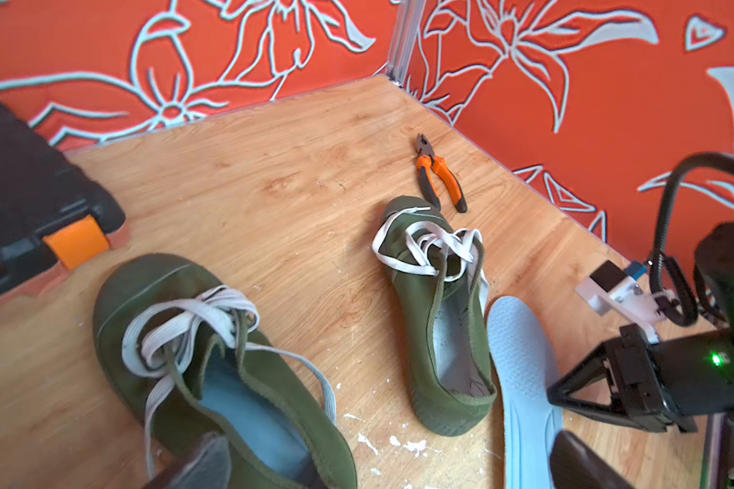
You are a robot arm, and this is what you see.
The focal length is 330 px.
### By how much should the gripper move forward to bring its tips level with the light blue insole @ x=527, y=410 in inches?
6.5 in

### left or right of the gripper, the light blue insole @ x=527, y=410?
Right

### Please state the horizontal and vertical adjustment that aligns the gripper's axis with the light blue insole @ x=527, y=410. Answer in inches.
5.4 in right / 7.1 in down

